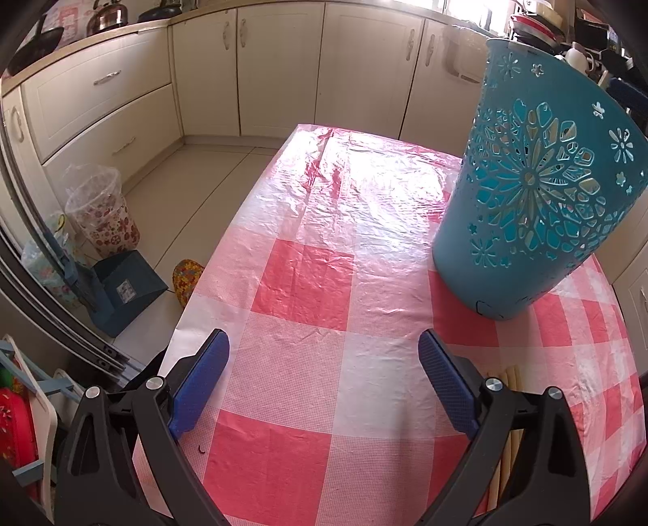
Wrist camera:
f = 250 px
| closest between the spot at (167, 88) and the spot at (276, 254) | the spot at (276, 254) |
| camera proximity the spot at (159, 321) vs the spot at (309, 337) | the spot at (309, 337) |
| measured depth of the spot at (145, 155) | 0.868 m |
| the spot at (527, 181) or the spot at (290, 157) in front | the spot at (527, 181) |
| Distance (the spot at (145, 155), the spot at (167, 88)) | 0.356 m |
